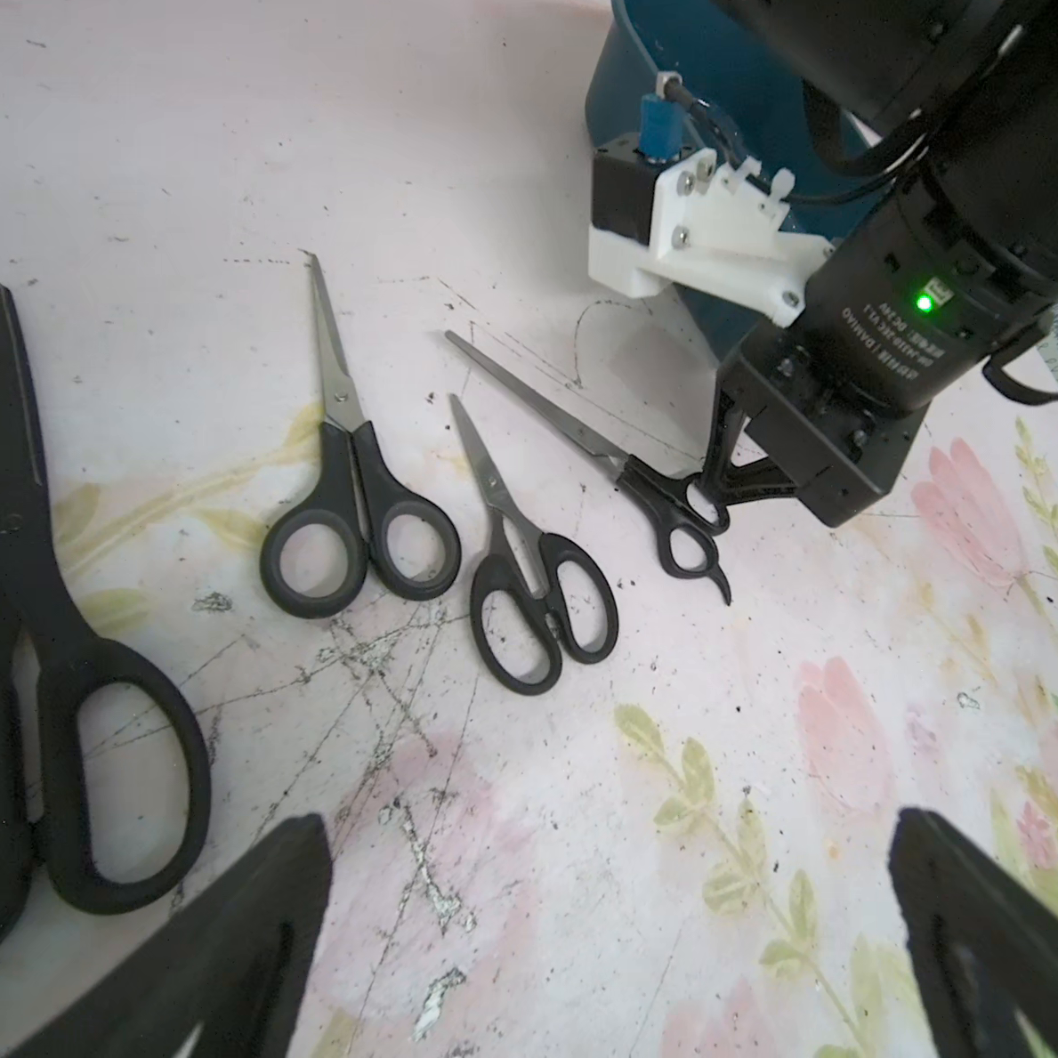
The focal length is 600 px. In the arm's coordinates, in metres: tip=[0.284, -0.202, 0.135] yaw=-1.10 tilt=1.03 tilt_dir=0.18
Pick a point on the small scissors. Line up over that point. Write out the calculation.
Small scissors: pixel (499, 577)
Where the gripper would land: (447, 854)
Gap right in the image ~ 0.006 m
Gap up in the image ~ 0.088 m
Image right, in the arm's axes = (cos(yaw), sin(yaw)) = (cos(-1.10), sin(-1.10)) = (0.454, -0.891)
Image up, in the arm's axes = (-sin(yaw), cos(yaw)) = (0.891, 0.454)
Move = gap right * image right + gap up * image up = 0.006 * (0.454, -0.891) + 0.088 * (0.891, 0.454) = (0.081, 0.035) m
New position = tip + move = (0.284, -0.202) + (0.081, 0.035) = (0.365, -0.167) m
Length of the move = sqrt(0.081**2 + 0.035**2) = 0.088 m
Lined up already (within 0.02 m)? 0.088 >= 0.02, so no
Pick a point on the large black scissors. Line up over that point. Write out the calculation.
Large black scissors: pixel (659, 492)
Where the gripper would land: (447, 854)
Gap right in the image ~ 0.079 m
Gap up in the image ~ 0.139 m
Image right, in the arm's axes = (cos(yaw), sin(yaw)) = (cos(-1.10), sin(-1.10)) = (0.454, -0.891)
Image up, in the arm's axes = (-sin(yaw), cos(yaw)) = (0.891, 0.454)
Move = gap right * image right + gap up * image up = 0.079 * (0.454, -0.891) + 0.139 * (0.891, 0.454) = (0.160, -0.007) m
New position = tip + move = (0.284, -0.202) + (0.160, -0.007) = (0.444, -0.209) m
Length of the move = sqrt(0.160**2 + (-0.007)**2) = 0.160 m
Lined up already (within 0.02 m)? 0.160 >= 0.02, so no
